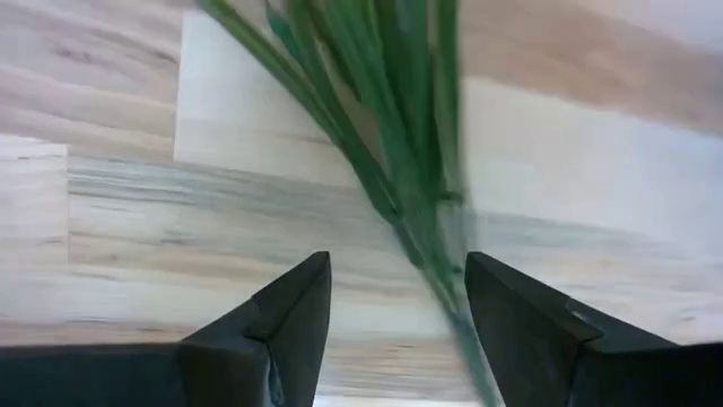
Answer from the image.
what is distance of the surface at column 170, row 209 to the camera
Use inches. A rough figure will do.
5 in
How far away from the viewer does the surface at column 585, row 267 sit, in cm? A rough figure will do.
16 cm
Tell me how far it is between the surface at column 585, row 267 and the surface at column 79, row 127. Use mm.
196 mm
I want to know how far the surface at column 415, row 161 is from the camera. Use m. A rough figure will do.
0.13 m
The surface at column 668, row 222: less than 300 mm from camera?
yes
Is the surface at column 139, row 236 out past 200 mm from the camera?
no
